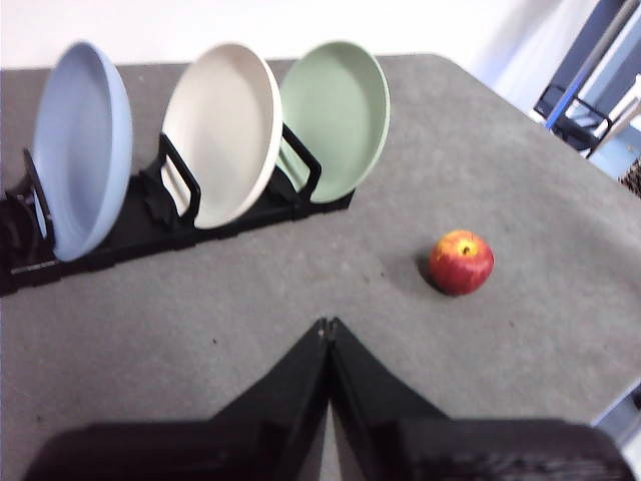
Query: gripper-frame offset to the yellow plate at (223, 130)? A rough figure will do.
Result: left 12 cm, up 1 cm and forward 43 cm
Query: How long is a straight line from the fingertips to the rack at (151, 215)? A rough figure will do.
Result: 44 cm
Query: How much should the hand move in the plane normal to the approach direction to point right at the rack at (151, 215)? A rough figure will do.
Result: left 20 cm and down 8 cm
